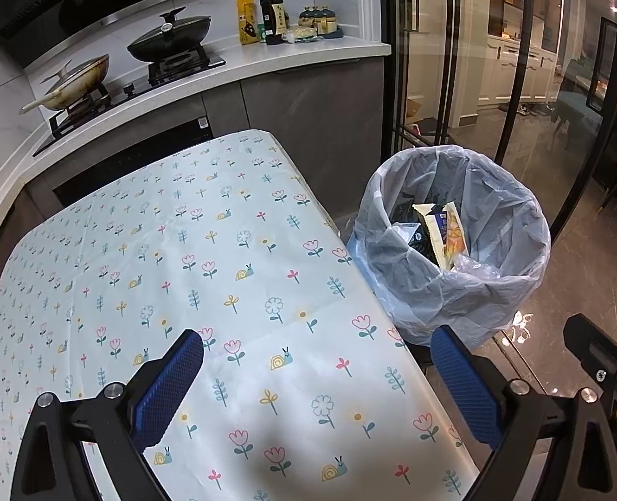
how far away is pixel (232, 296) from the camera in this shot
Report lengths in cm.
Pixel (232, 296) sits about 26.6 centimeters away.
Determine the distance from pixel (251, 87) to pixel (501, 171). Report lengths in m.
Straight line: 0.720 meters.
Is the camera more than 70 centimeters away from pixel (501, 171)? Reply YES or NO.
NO
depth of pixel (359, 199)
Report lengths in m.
It's 1.308 meters away.
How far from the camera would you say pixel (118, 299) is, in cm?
Around 27.6 centimeters.
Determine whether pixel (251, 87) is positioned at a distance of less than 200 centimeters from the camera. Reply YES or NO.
YES
